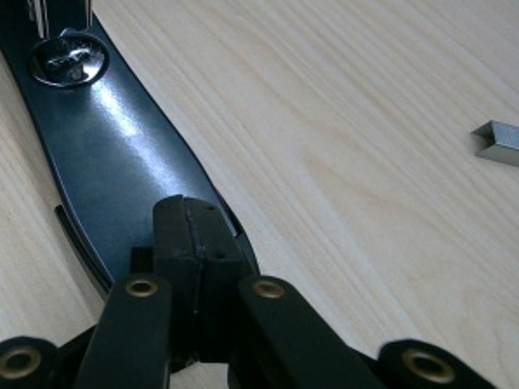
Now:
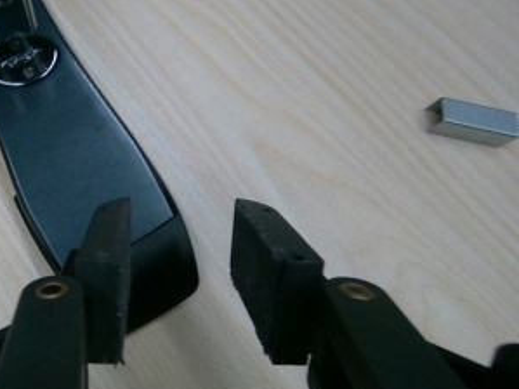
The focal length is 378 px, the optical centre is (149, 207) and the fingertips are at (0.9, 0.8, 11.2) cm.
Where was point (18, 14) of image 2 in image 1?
[76, 9]
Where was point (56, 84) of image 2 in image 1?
[104, 87]
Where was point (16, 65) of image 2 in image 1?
[62, 65]
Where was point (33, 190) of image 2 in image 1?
[82, 198]
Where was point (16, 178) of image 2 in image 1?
[62, 184]
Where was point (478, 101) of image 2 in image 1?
out of view
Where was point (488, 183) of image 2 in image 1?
out of view
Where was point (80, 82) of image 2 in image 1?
[131, 87]
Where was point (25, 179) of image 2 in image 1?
[73, 187]
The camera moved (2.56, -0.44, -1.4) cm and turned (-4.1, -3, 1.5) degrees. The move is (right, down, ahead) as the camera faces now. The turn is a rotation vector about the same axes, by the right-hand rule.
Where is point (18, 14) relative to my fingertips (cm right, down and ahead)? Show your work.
Same point in image 1: (76, 9)
Lens distortion: small
With the camera's turn undone = (76, 9) rotated by (4.1, 3, -1.5) degrees = (88, -23)
Shift in x = 88 − 18 = 70 px
Pixels from centre = 88 − 149 = -61 px
Depth = (focal length × move right − pixels from centre × move ahead) ÷ shift = (378 × 2.56 − (-61) × (-1.4)) ÷ 70 = (967.68 − 85.4) ÷ 70 = 882.28 ÷ 70 = 12.6 cm
Right of the camera = (x − centre x) × depth ÷ focal length = (18 − 149) × 12.6 ÷ 378 = -4.4 cm
Down from the camera = (y − centre y) × depth ÷ focal length = (14 − 207) × 12.6 ÷ 378 = -6.4 cm
From the fingertips = (right, down, depth) − fingertips = (-4.4, -6.4, 12.6) − (0.9, 0.8, 11.2) = (-5.3, -7.2, 1.4) cm
Between the fingers? no
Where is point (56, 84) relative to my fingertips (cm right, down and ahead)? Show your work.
Same point in image 1: (104, 87)
Lens distortion: small
With the camera's turn undone = (104, 87) rotated by (4.1, 3, -1.5) degrees = (120, 58)
Shift in x = 120 − 56 = 64 px
Pixels from centre = 120 − 149 = -29 px
Depth = (focal length × move right − pixels from centre × move ahead) ÷ shift = (378 × 2.56 − (-29) × (-1.4)) ÷ 64 = (967.68 − 40.6) ÷ 64 = 927.08 ÷ 64 = 14.5 cm
Right of the camera = (x − centre x) × depth ÷ focal length = (56 − 149) × 14.5 ÷ 378 = -3.6 cm
Down from the camera = (y − centre y) × depth ÷ focal length = (84 − 207) × 14.5 ÷ 378 = -4.7 cm
From the fingertips = (right, down, depth) − fingertips = (-3.6, -4.7, 14.5) − (0.9, 0.8, 11.2) = (-4.5, -5.5, 3.3) cm
Between the fingers? no
